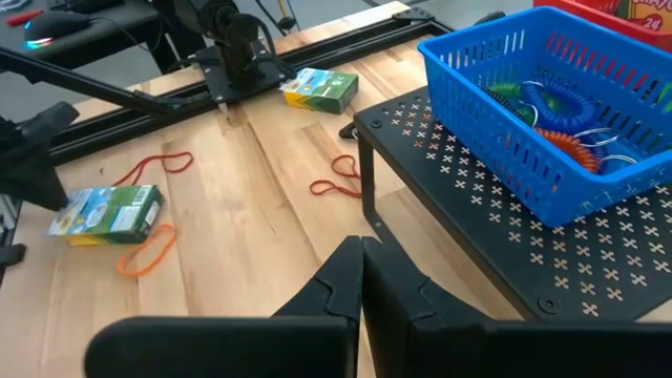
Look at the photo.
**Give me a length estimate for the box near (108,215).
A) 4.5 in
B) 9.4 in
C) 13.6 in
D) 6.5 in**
A) 4.5 in

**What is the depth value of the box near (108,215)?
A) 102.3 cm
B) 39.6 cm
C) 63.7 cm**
B) 39.6 cm

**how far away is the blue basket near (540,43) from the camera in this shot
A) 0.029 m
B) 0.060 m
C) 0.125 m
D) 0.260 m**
D) 0.260 m

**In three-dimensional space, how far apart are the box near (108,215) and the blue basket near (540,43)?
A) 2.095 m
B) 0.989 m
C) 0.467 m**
C) 0.467 m

